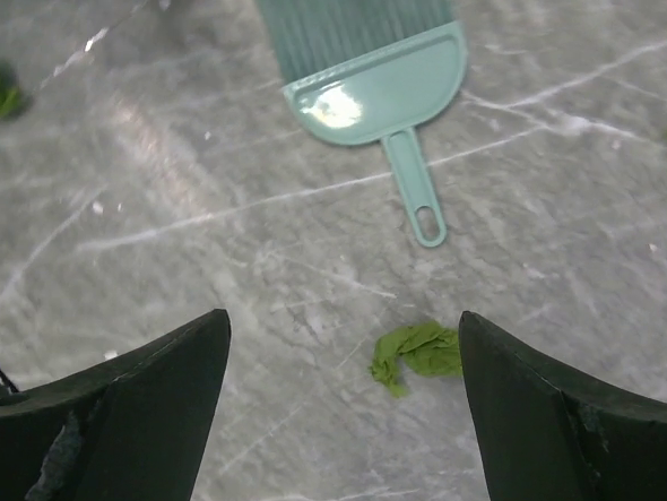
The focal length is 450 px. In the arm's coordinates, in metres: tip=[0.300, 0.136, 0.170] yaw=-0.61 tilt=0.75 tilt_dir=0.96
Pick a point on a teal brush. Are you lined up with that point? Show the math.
Teal brush: at (373, 68)
Going straight down, the gripper lands at: (351, 266)
Error right in the image ≈ 0.015 m
Error up in the image ≈ 0.132 m
Image right, in the arm's axes = (cos(yaw), sin(yaw)) = (cos(-0.61), sin(-0.61)) = (0.820, -0.573)
Image up, in the arm's axes = (-sin(yaw), cos(yaw)) = (0.573, 0.820)
Move = error right × image right + error up × image up = 0.015 × (0.820, -0.573) + 0.132 × (0.573, 0.820) = (0.088, 0.100) m
Goal = tip + move = (0.300, 0.136) + (0.088, 0.100) = (0.388, 0.236) m
Length of the move = √(0.088² + 0.100²) = 0.133 m
Lined up (within 0.02 m)? 0.133 ≥ 0.02, so no
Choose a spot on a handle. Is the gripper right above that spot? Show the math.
Handle: at (403, 149)
Going straight down, the gripper lands at: (351, 266)
Error right in the image ≈ 0.034 m
Error up in the image ≈ 0.080 m
Image right, in the arm's axes = (cos(yaw), sin(yaw)) = (cos(-0.61), sin(-0.61)) = (0.820, -0.573)
Image up, in the arm's axes = (-sin(yaw), cos(yaw)) = (0.573, 0.820)
Move = error right × image right + error up × image up = 0.034 × (0.820, -0.573) + 0.080 × (0.573, 0.820) = (0.074, 0.046) m
Goal = tip + move = (0.300, 0.136) + (0.074, 0.046) = (0.374, 0.182) m
Length of the move = √(0.074² + 0.046²) = 0.087 m
Lined up (within 0.02 m)? 0.087 ≥ 0.02, so no
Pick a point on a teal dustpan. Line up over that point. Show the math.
Teal dustpan: at (373, 96)
Going straight down, the gripper lands at: (351, 266)
Error right in the image ≈ 0.014 m
Error up in the image ≈ 0.114 m
Image right, in the arm's axes = (cos(yaw), sin(yaw)) = (cos(-0.61), sin(-0.61)) = (0.820, -0.573)
Image up, in the arm's axes = (-sin(yaw), cos(yaw)) = (0.573, 0.820)
Move = error right × image right + error up × image up = 0.014 × (0.820, -0.573) + 0.114 × (0.573, 0.820) = (0.077, 0.085) m
Goal = tip + move = (0.300, 0.136) + (0.077, 0.085) = (0.377, 0.221) m
Length of the move = √(0.077² + 0.085²) = 0.115 m
Lined up before the move (within 0.02 m)? 0.115 ≥ 0.02, so no
